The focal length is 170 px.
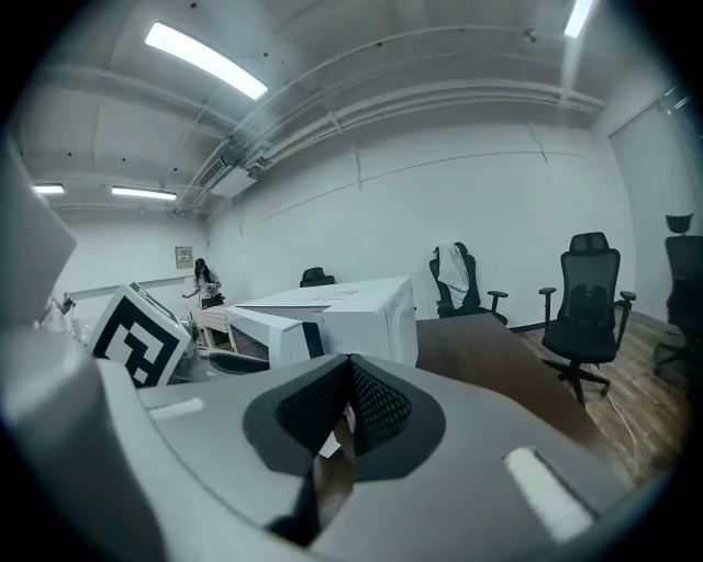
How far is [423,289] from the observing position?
1823 millimetres

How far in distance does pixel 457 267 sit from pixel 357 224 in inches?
50.39

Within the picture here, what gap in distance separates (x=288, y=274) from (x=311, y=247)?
0.63m

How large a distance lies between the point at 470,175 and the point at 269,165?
273.2 centimetres

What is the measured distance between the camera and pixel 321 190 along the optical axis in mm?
2241

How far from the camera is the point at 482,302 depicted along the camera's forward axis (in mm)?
1562

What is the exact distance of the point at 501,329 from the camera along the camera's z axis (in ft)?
1.52

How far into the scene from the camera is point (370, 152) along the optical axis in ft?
6.27

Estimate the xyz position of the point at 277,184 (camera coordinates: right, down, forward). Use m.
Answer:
(-1.318, -1.606, 2.577)

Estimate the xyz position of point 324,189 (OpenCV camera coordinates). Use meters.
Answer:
(-0.396, -1.247, 2.220)

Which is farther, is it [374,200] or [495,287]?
[374,200]

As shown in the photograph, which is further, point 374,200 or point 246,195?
point 246,195

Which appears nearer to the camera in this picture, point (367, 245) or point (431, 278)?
point (431, 278)

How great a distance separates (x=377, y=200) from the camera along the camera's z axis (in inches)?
76.58

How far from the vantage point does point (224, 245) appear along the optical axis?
3.38m

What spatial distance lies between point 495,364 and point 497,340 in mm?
136

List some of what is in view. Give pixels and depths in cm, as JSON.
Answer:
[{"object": "microwave", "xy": [352, 312], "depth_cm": 20.0}]

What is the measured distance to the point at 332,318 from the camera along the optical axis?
0.21 meters
